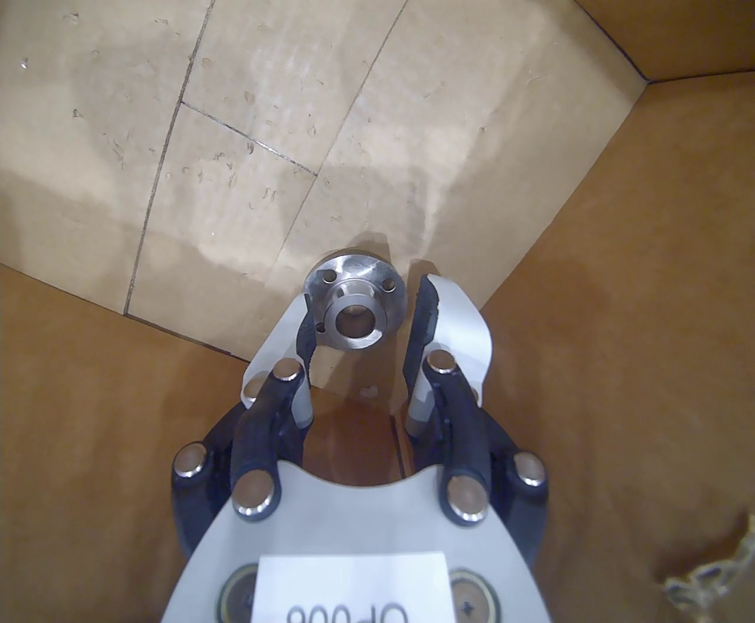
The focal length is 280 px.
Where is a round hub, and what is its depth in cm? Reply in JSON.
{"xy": [357, 295], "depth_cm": 13.7}
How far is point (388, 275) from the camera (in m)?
0.14
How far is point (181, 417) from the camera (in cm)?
12.2
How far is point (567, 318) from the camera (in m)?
0.11
